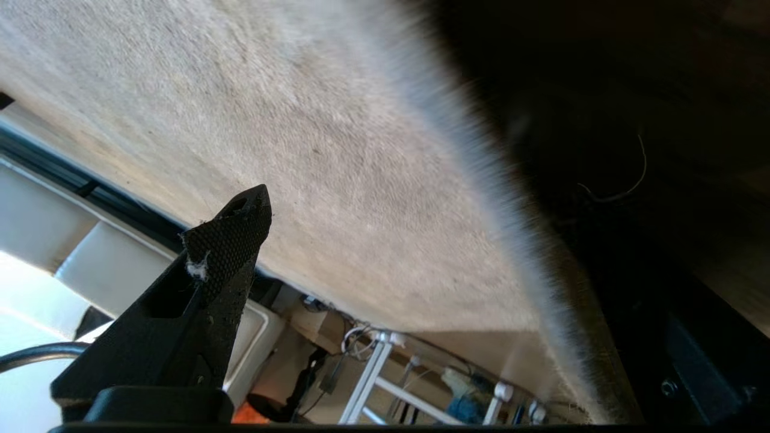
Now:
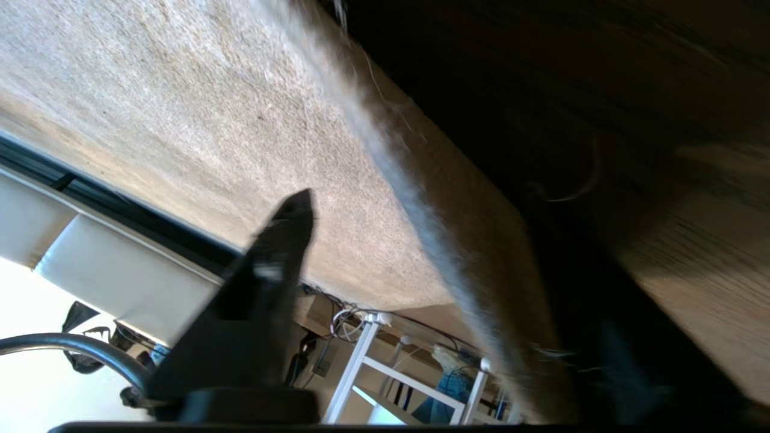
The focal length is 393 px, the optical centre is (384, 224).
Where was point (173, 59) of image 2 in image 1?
[239, 94]
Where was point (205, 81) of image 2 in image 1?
[266, 115]
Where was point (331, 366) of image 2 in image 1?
[337, 383]
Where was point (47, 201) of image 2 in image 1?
[72, 207]
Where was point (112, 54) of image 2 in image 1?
[176, 85]
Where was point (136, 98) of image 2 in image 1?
[188, 123]
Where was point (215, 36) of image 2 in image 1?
[292, 80]
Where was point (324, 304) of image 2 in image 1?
[336, 321]
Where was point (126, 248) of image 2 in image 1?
[144, 256]
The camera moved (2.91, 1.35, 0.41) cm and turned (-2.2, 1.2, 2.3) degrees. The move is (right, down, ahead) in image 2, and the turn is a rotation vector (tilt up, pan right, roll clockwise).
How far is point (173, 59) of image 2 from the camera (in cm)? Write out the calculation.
Same point in image 1: (239, 94)
Lens distortion: small
Corrected for the turn = (239, 94) rotated by (2.2, -1.2, -2.3) degrees = (222, 82)
Shift in x = 222 − 173 = 49 px
Pixels from centre = 222 − 384 = -162 px
Depth = (focal length × move right − pixels from centre × move ahead) / shift = (393 × 2.91 − (-162) × 0.41) / 49 = (1143.63 − (-66.42)) / 49 = 1210.05 / 49 = 24.7 cm
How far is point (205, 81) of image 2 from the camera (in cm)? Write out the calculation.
Same point in image 1: (266, 115)
Lens distortion: small
Corrected for the turn = (266, 115) rotated by (2.2, -1.2, -2.3) degrees = (251, 103)
Shift in x = 251 − 205 = 46 px
Pixels from centre = 251 − 384 = -133 px
Depth = (focal length × move right − pixels from centre × move ahead) / shift = (393 × 2.91 − (-133) × 0.41) / 46 = (1143.63 − (-54.53)) / 46 = 1198.16 / 46 = 26.0 cm
